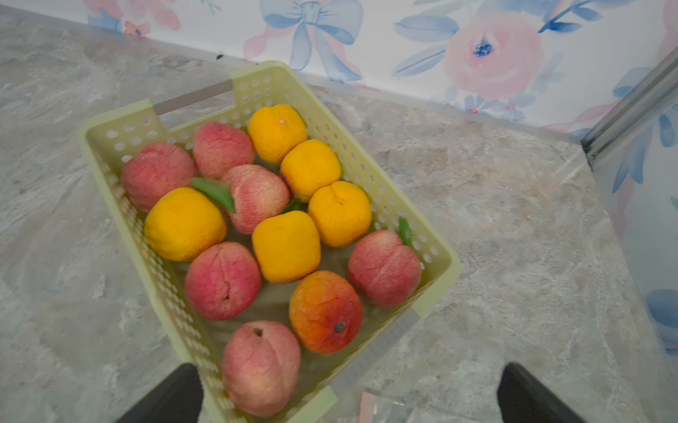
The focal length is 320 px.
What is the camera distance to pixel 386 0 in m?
0.415

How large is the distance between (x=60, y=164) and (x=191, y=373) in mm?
390

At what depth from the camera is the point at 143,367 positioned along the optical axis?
282 millimetres

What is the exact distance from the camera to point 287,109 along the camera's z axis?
0.371 metres

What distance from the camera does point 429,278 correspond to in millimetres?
313

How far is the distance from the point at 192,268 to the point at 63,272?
0.447 feet

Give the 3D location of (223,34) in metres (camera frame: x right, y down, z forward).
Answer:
(-0.174, -0.249, 0.480)

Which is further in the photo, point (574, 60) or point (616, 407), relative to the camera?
point (574, 60)

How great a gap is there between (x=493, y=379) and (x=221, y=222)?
310mm

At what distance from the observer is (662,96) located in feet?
1.395

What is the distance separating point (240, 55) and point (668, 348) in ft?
2.298

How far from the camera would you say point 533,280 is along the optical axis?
386 mm

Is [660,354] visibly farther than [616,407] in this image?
Yes

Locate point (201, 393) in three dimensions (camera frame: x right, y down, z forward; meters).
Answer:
(-0.042, 0.052, 0.100)

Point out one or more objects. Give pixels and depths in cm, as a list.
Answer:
- green basket [117,135]: 30.3 cm
- peach [261,374]: 23.7 cm

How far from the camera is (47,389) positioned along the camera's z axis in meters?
0.266

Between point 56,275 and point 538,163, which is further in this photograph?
point 538,163

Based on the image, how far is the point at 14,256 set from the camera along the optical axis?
310mm
